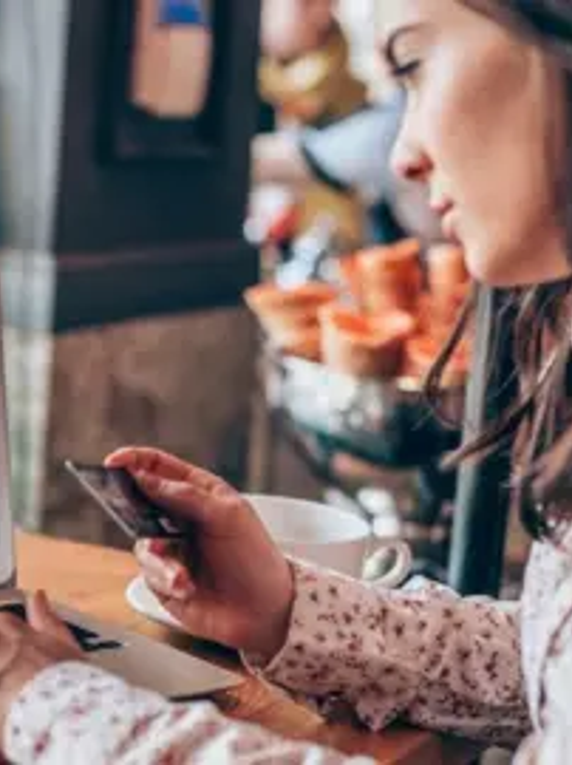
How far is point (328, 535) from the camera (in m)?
1.304
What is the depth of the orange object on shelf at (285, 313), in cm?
204.1
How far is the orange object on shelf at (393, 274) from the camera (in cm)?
209.6
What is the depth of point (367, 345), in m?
1.850
